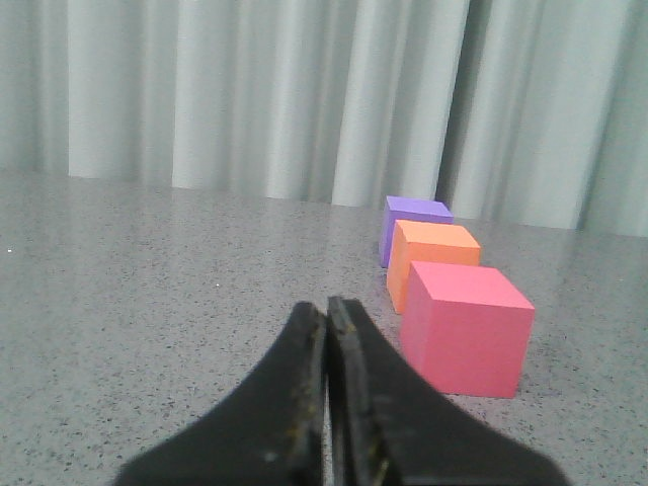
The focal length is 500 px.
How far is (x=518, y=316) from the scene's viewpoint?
0.29 meters

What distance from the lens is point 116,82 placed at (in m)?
0.69

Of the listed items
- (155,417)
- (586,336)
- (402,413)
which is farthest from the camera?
(586,336)

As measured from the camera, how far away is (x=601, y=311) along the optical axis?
447 millimetres

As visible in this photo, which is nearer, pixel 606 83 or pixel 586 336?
pixel 586 336

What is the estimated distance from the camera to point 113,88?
688 mm

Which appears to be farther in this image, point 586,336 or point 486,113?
point 486,113

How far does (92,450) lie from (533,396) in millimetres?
247

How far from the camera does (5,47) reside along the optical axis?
668mm

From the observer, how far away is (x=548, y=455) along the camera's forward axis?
0.26 m

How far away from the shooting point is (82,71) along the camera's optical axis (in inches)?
26.01

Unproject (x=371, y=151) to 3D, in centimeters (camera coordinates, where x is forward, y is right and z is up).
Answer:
(71.4, 6.6, 9.9)

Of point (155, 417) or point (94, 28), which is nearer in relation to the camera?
point (155, 417)

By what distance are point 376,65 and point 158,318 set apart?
465 mm

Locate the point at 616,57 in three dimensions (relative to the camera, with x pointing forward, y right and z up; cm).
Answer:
(66.2, 38.5, 21.6)

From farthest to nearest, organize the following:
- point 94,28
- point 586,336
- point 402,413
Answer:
point 94,28 → point 586,336 → point 402,413

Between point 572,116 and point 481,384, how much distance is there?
52.6 cm

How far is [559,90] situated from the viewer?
0.69 metres

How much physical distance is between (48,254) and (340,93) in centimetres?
42.4

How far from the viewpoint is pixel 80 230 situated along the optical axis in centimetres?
50.4

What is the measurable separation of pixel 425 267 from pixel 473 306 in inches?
2.02

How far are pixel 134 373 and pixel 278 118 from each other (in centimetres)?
46.1

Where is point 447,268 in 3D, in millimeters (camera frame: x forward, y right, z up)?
(330, 81, -32)
